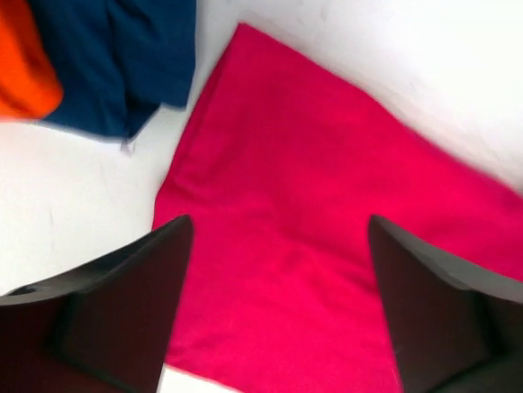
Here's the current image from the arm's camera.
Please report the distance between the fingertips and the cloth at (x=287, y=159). 5.4 inches.
